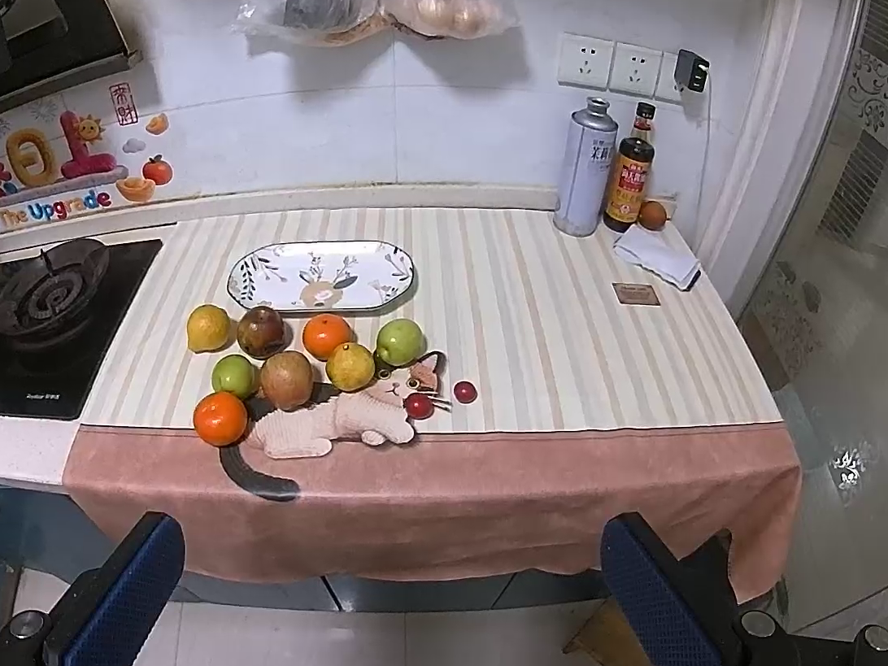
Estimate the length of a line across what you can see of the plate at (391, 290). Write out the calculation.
Actual size: about 28.6 cm
Opposite edges: (226, 278), (415, 278)
Size in pixels = 415 - 226 = 189 px
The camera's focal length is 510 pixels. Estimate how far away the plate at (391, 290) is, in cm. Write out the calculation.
Distance from the camera = focal length * actual size / size in pixels = 510 * 28.6 / 189 = 77.2 cm
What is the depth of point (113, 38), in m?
0.53
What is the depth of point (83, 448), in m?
0.57
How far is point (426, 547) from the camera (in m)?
0.60
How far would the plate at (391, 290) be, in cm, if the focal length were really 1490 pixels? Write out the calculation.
Distance from the camera = focal length * actual size / size in pixels = 1490 * 28.6 / 189 = 225.5 cm
